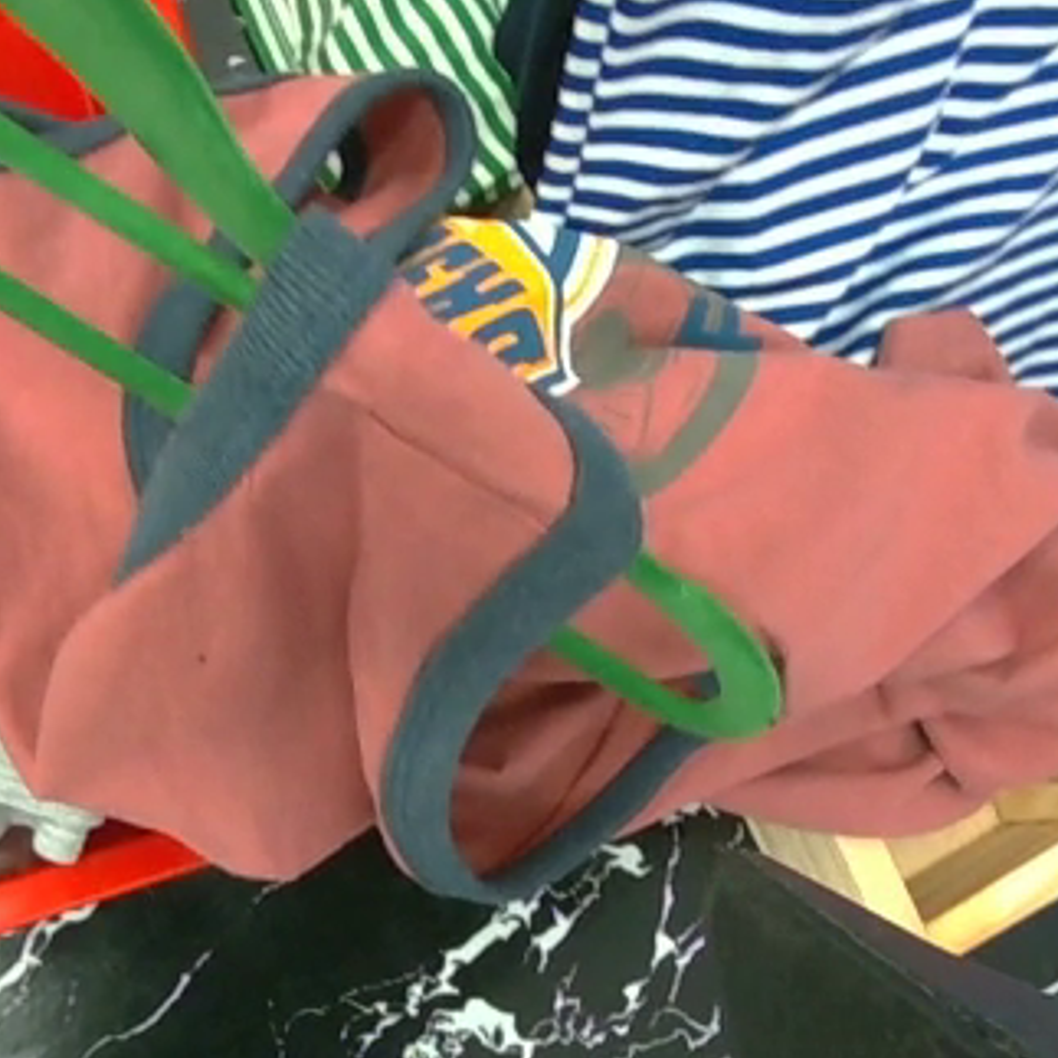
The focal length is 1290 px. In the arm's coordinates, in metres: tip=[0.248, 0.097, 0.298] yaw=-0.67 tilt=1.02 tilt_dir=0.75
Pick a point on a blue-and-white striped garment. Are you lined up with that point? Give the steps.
Blue-and-white striped garment: at (859, 116)
Spot straight below the gripper: (171, 879)
Gap right in the image ≈ 0.159 m
Gap up in the image ≈ 0.186 m
Image right, in the arm's axes = (cos(yaw), sin(yaw)) = (cos(-0.67), sin(-0.67)) = (0.784, -0.621)
Image up, in the arm's axes = (-sin(yaw), cos(yaw)) = (0.621, 0.784)
Move = gap right × image right + gap up × image up = 0.159 × (0.784, -0.621) + 0.186 × (0.621, 0.784) = (0.240, 0.047) m
Goal = tip + move = (0.248, 0.097) + (0.240, 0.047) = (0.488, 0.144) m
Distance to move = √(0.240² + 0.047²) = 0.245 m
Lined up (within 0.02 m)? 0.245 ≥ 0.02, so no
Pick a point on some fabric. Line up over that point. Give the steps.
Fabric: at (925, 486)
Spot straight below the gripper: (171, 879)
Gap right in the image ≈ 0.186 m
Gap up in the image ≈ 0.098 m
Image right, in the arm's axes = (cos(yaw), sin(yaw)) = (cos(-0.67), sin(-0.67)) = (0.784, -0.621)
Image up, in the arm's axes = (-sin(yaw), cos(yaw)) = (0.621, 0.784)
Move = gap right × image right + gap up × image up = 0.186 × (0.784, -0.621) + 0.098 × (0.621, 0.784) = (0.207, -0.039) m
Goal = tip + move = (0.248, 0.097) + (0.207, -0.039) = (0.455, 0.058) m
Distance to move = √(0.207² + (-0.039)²) = 0.211 m
Lined up already (within 0.02 m)? 0.211 ≥ 0.02, so no
